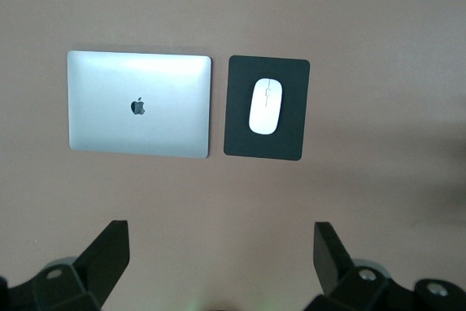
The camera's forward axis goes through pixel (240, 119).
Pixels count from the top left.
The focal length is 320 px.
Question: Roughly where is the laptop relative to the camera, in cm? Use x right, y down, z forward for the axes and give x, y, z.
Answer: (-21.9, -3.4, 66.1)

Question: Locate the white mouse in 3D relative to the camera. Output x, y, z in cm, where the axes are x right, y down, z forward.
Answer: (5.1, -3.2, 63.3)

